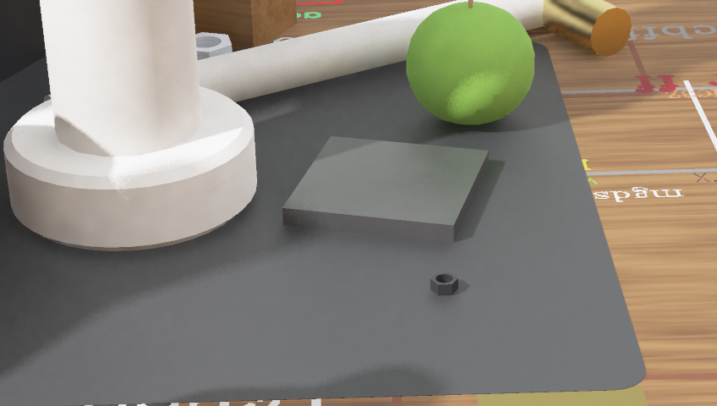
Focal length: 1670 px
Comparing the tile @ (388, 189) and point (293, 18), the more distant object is point (293, 18).
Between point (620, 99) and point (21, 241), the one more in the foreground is point (21, 241).
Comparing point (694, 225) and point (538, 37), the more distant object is point (538, 37).
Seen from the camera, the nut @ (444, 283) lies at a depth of 66cm.
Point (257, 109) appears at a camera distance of 83cm.
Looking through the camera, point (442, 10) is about 79cm away.
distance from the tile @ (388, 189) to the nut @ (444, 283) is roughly 8cm
